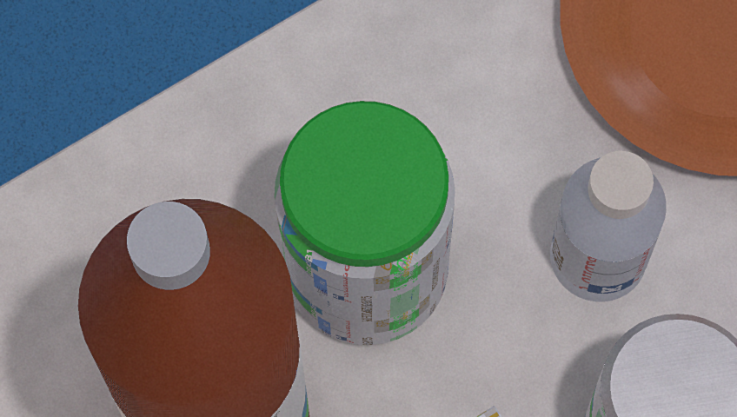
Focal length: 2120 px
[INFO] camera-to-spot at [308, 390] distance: 109.5 centimeters.
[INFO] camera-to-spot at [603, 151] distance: 113.8 centimeters.
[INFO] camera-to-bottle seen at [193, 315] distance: 82.2 centimeters.
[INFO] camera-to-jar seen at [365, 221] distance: 97.6 centimeters.
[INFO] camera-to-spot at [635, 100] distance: 113.5 centimeters.
